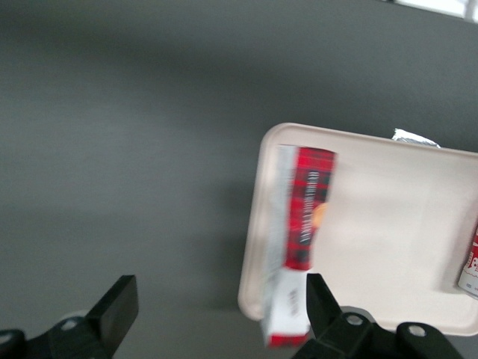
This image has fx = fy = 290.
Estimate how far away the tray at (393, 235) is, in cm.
40.9
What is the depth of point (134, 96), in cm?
34.8
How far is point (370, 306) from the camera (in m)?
0.415
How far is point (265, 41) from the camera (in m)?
0.355
